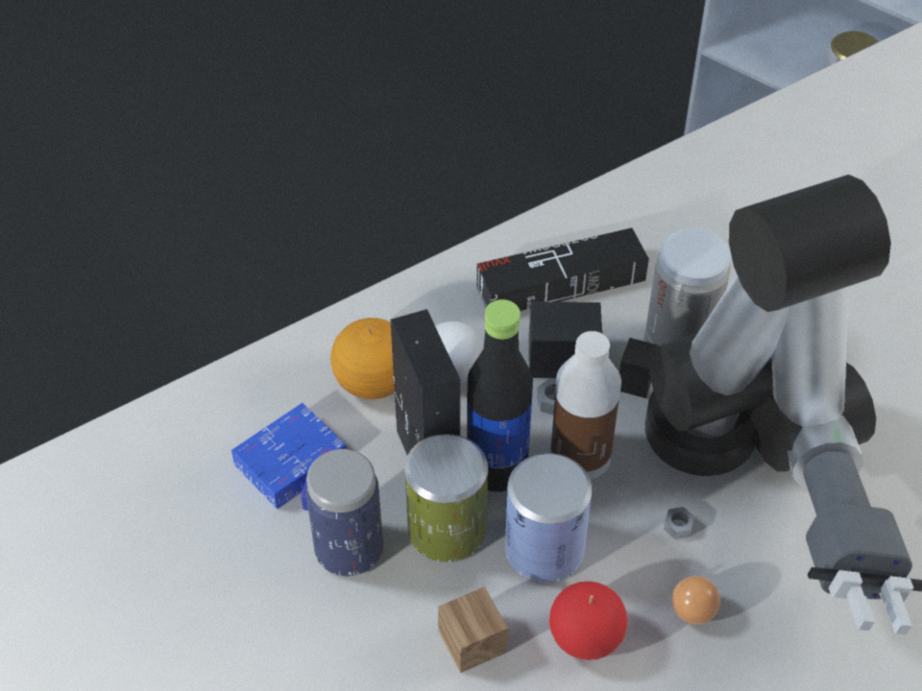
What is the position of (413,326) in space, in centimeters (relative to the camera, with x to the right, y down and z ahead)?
(-4.3, -1.7, 131.1)

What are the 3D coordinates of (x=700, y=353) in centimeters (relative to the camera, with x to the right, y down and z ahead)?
(21.6, 0.7, 130.9)

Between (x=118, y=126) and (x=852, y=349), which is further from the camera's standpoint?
(x=118, y=126)

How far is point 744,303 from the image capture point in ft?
3.92

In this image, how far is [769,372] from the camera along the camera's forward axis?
1.35m

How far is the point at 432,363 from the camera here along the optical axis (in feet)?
4.21

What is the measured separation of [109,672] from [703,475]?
584 mm

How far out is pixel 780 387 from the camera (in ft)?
4.29

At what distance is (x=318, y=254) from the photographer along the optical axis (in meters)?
2.80

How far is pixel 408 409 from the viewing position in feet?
4.44

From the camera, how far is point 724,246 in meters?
1.41

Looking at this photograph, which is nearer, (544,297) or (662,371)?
(662,371)

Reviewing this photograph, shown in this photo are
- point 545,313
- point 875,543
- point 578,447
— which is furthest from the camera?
point 545,313

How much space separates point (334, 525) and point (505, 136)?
1.84 meters

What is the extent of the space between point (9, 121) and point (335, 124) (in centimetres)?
68.3

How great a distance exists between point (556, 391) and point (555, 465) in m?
0.08

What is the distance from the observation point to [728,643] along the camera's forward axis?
1303mm
